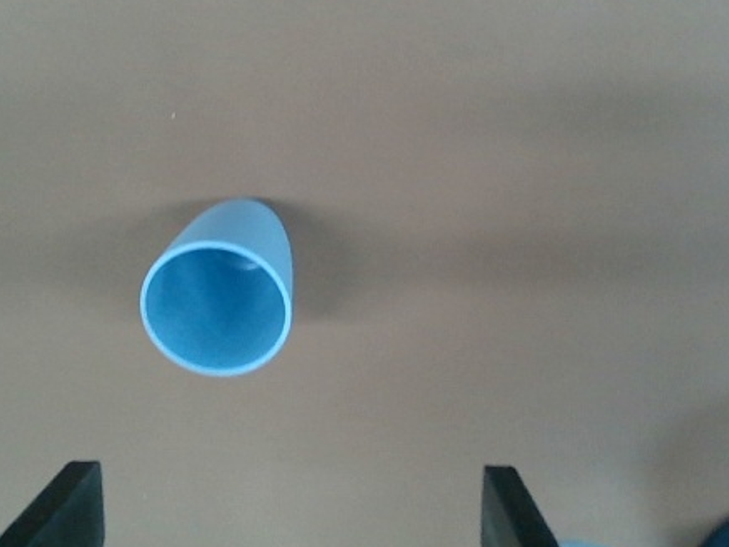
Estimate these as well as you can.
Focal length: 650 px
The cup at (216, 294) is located 10 inches from the end effector's fingertips.
